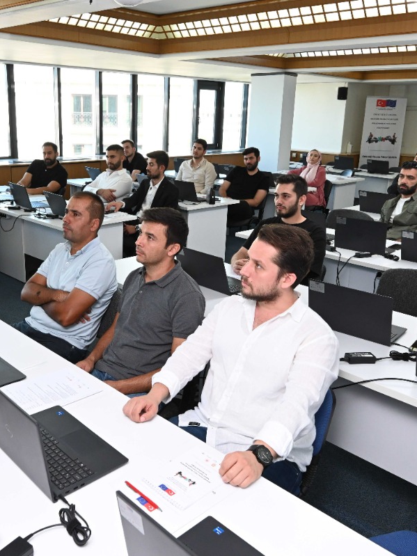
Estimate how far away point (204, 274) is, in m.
3.35
